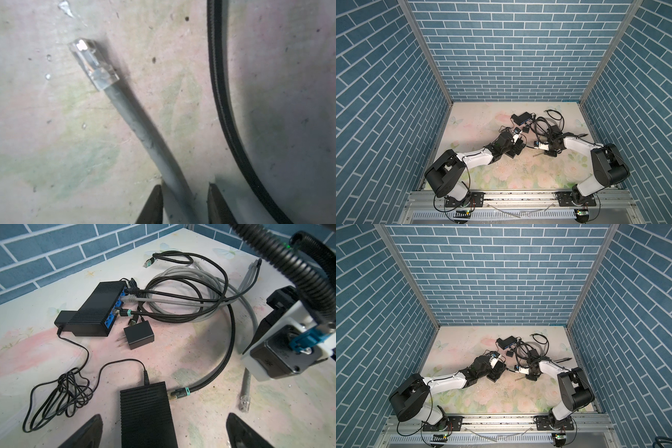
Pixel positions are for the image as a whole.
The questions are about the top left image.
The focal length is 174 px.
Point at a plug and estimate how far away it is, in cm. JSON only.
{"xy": [93, 63], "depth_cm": 8.5}
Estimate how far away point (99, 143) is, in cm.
9.2
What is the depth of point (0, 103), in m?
0.084
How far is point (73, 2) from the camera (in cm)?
7.9
